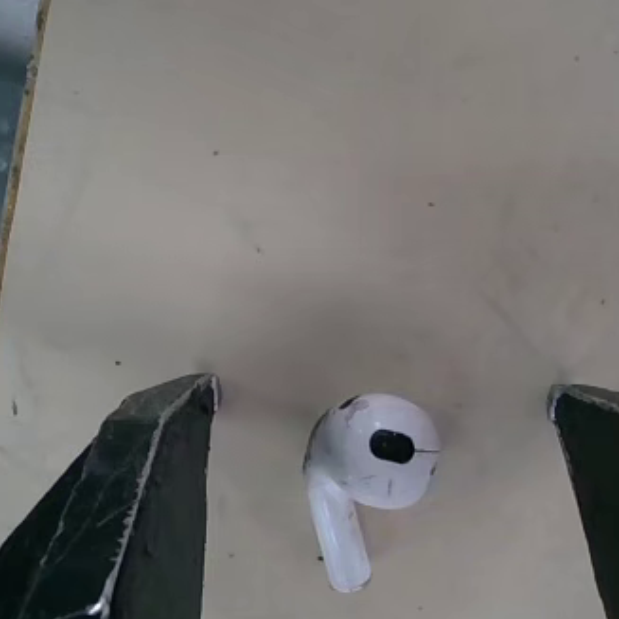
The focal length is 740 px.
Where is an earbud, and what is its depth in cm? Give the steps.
Position in the image: (371, 447)
Edge pixels: (318, 539), (407, 401)
Apparent size = √((407 - 318)² + (539 - 401)²) = 164 px
True size ≈ 2.4 cm
Depth = focal length × true size / apparent size = 740 × 2.4 / 164 = 10.8 cm
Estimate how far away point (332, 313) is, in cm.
10.1
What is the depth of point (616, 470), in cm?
9.2
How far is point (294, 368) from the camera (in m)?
0.103
